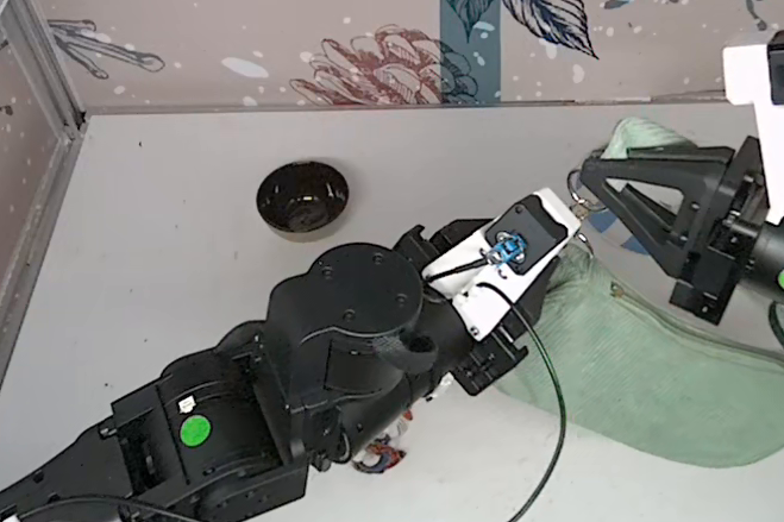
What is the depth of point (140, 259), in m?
1.075
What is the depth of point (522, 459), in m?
0.906
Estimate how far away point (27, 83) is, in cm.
118.9
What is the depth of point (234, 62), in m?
1.227
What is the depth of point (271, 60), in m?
1.229
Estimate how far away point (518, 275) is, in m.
0.458
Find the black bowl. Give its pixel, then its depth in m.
(292, 193), 1.076 m
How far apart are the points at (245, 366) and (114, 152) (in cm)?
82.0
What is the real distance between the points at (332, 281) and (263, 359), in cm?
7.1
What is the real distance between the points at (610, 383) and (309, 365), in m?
0.312
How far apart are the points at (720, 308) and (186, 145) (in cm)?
90.7
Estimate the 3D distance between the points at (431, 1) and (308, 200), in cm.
31.9
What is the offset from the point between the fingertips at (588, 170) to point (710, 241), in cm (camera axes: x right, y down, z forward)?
5.8, 3.8, -4.1
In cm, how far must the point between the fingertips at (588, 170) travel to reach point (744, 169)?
8.6
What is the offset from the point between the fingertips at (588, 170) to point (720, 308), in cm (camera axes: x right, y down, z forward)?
5.6, 7.0, -6.2
